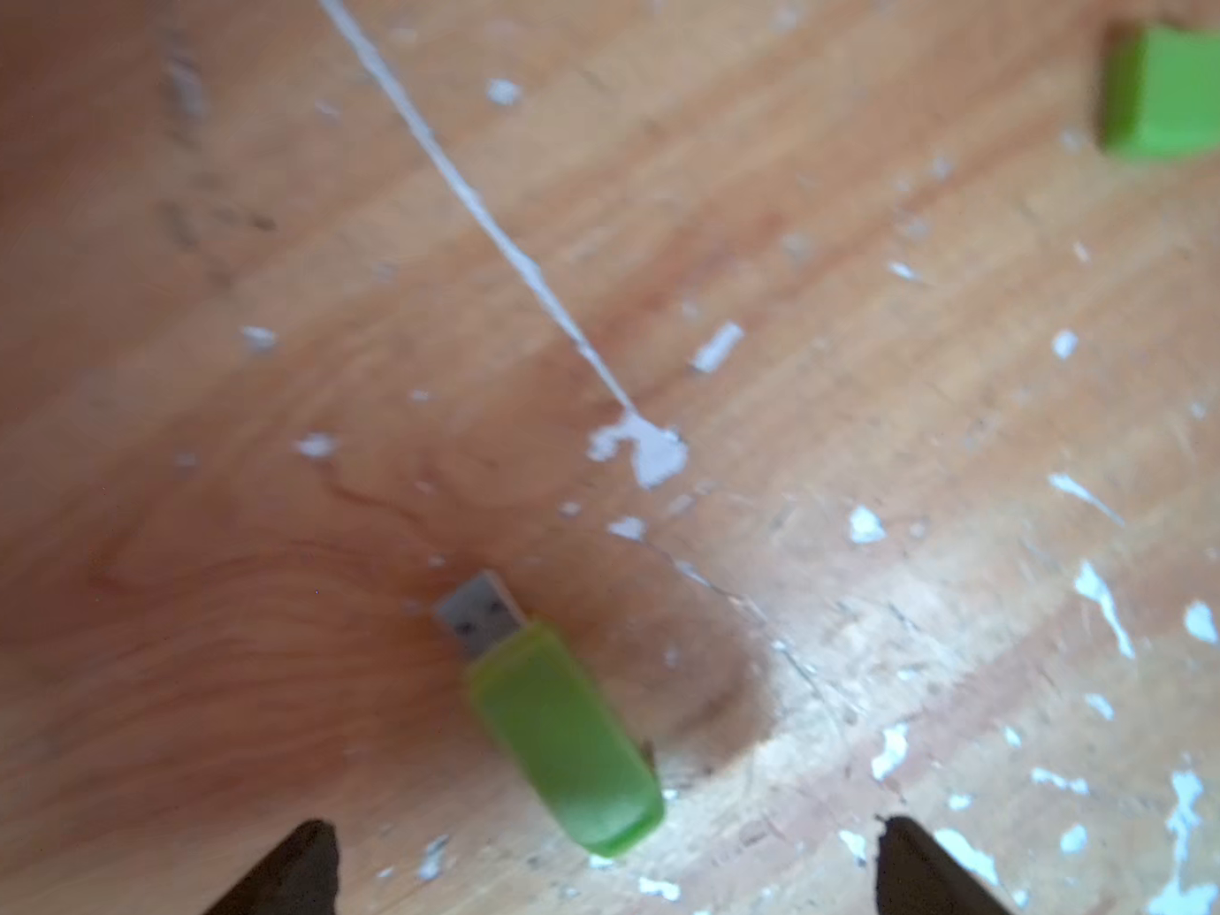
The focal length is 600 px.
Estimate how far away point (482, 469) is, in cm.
10.2
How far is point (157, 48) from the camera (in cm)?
8.7
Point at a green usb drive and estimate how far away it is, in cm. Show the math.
Pixel: (557, 735)
Endpoints: (455, 591), (641, 840)
Span in the image = √((641 − 455)² + (840 − 591)²) = 311 px
Real span ≈ 5.1 cm
Distance from the camera = focal length × real span / span in the image = 600 × 5.1 / 311 = 9.8 cm
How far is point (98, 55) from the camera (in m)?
0.086
